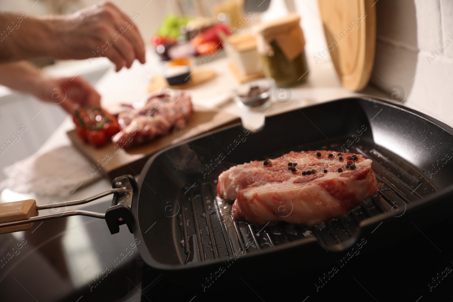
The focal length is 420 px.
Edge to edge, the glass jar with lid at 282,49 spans 77 mm.
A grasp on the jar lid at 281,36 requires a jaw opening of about 77 mm.
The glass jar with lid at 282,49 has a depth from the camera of 715 mm.
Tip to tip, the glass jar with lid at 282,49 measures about 112 mm.
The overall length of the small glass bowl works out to 72 mm.
